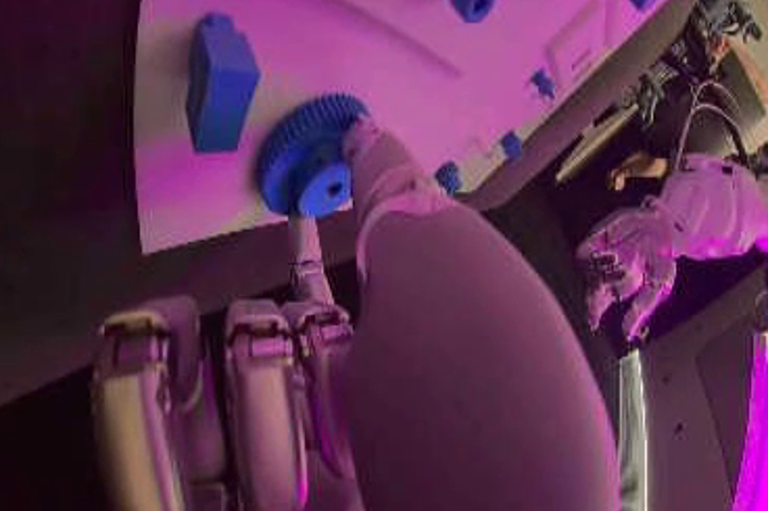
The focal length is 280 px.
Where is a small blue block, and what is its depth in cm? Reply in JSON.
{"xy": [222, 65], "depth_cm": 5.1}
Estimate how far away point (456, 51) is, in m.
0.116
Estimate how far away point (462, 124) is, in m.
0.197
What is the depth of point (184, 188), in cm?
9.9
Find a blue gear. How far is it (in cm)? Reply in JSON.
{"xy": [299, 167], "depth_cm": 11.4}
